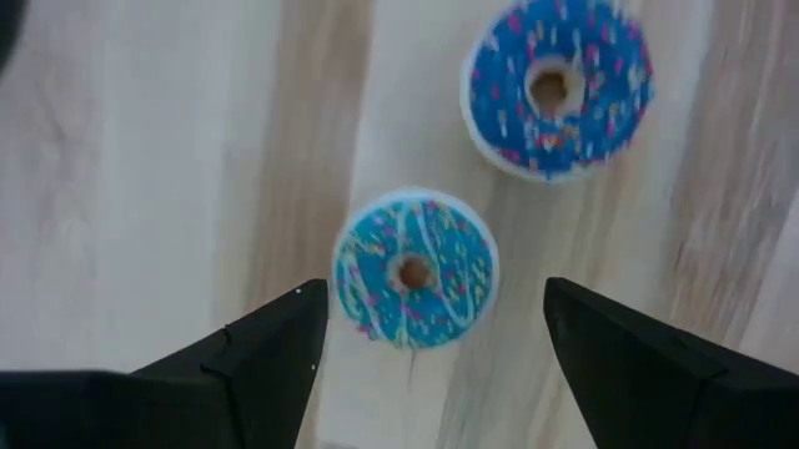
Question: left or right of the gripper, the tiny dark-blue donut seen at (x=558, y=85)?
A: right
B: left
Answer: A

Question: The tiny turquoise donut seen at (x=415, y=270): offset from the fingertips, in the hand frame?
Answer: 7 millimeters to the left / 11 millimeters up / 5 millimeters back.

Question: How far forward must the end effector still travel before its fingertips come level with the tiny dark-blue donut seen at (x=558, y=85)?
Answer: 12 millimeters.

